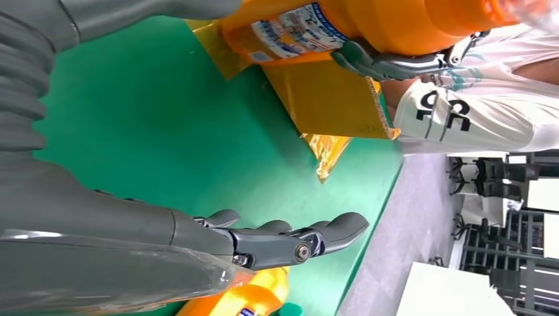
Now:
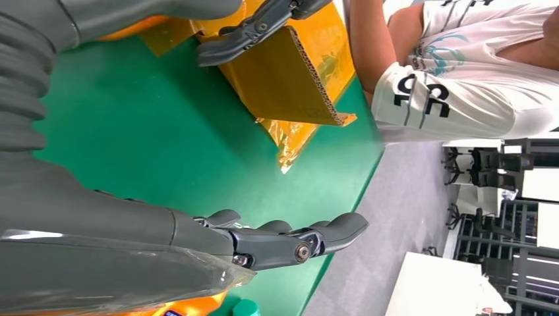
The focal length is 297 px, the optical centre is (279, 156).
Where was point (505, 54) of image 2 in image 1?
[521, 73]
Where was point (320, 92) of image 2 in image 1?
[372, 112]
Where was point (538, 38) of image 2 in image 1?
[554, 58]
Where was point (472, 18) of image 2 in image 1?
[489, 39]
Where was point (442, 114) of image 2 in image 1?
[463, 128]
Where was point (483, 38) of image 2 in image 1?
[500, 57]
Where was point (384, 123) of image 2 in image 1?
[404, 136]
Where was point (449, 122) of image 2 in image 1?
[469, 136]
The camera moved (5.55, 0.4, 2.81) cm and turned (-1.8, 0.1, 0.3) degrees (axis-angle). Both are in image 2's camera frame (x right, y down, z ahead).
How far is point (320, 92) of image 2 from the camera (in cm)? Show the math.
Match in image 1: (372, 112)
Lens distortion: small
Corrected for the turn = (372, 112) rotated by (1.8, -0.1, -0.3) degrees = (372, 102)
Disparity in x = 372 - 320 = 52 px
Pixels from centre = 372 - 279 = 93 px
Depth = (focal length * move right - pixels from centre * move ahead) / disparity = (297 * 5.55 - 93 * 2.81) / 52 = (1648.35 - 261.33) / 52 = 1387.02 / 52 = 26.7 cm
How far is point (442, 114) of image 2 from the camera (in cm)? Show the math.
Match in image 1: (463, 128)
Lens distortion: small
Corrected for the turn = (463, 128) rotated by (1.8, -0.1, -0.3) degrees = (463, 118)
Disparity in x = 463 - 442 = 21 px
Pixels from centre = 463 - 279 = 184 px
Depth = (focal length * move right - pixels from centre * move ahead) / disparity = (297 * 5.55 - 184 * 2.81) / 21 = (1648.35 - 517.04) / 21 = 1131.31 / 21 = 53.9 cm
